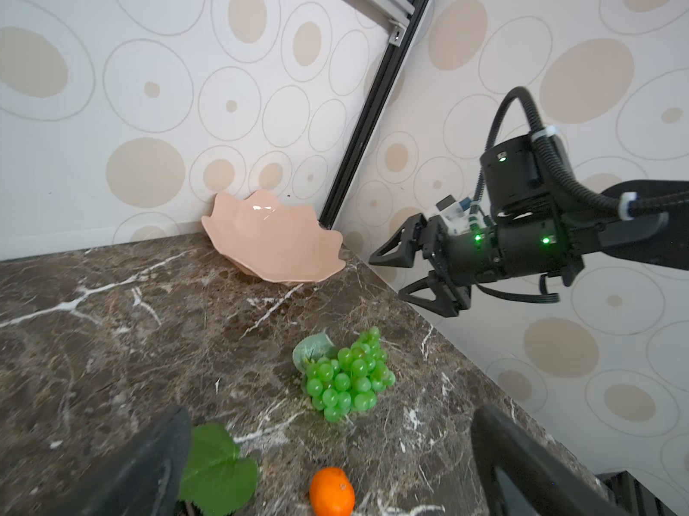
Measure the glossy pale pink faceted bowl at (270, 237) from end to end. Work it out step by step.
True span ≈ 24.9 cm
Endpoints: (211, 214), (344, 265)
Apparent span = √((344 − 211)² + (265 − 214)²) = 142 px
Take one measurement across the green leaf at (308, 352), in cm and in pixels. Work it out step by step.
True span ≈ 6.0 cm
Endpoints: (293, 361), (331, 341)
Apparent span = √((331 − 293)² + (361 − 341)²) = 43 px
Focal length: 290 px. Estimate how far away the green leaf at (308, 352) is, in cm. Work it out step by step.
Depth = focal length × true span ÷ apparent span = 290 × 6.0 ÷ 43 = 40.5 cm
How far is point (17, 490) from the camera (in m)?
0.217
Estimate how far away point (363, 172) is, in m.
0.710
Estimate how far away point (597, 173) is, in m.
0.439
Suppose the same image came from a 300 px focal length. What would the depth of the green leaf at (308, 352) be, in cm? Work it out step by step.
Depth = focal length × true span ÷ apparent span = 300 × 6.0 ÷ 43 = 41.9 cm
